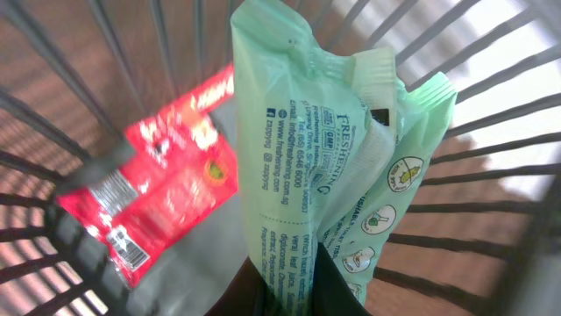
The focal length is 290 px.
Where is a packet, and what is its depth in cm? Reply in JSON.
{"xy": [316, 147], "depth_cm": 7.0}
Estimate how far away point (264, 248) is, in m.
0.07
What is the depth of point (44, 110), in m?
0.20
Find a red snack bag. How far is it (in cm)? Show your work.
Position in the image: (138, 209)
Endpoints: (97, 238), (214, 130)
Size in the image = sqrt((214 - 97)^2 + (238 - 130)^2) = 159 px
Real size ≈ 15.9 cm
Depth = focal length * real size / size in the image = 290 * 15.9 / 159 = 29.0 cm
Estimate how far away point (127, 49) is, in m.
0.21
